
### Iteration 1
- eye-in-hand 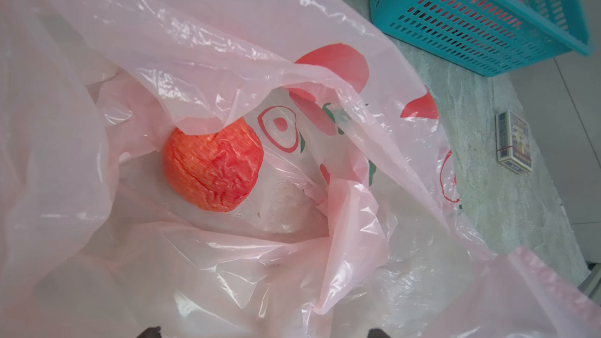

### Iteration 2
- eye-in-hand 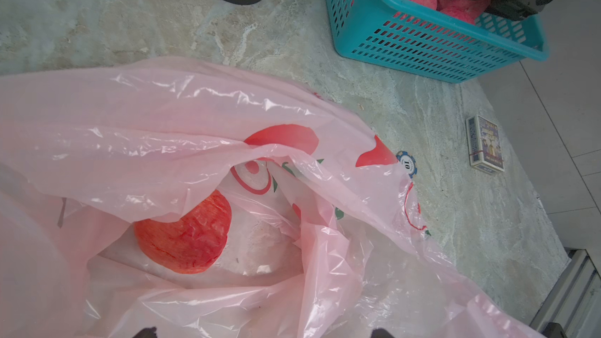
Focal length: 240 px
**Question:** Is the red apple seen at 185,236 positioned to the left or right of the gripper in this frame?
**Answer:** The red apple seen at 185,236? left.

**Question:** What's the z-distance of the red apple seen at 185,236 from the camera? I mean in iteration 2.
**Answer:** Estimated at 16.5 cm.

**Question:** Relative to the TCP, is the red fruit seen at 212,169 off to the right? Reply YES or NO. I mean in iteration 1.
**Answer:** NO

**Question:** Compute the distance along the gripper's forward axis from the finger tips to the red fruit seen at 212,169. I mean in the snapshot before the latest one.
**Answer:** 8.3 cm or so.

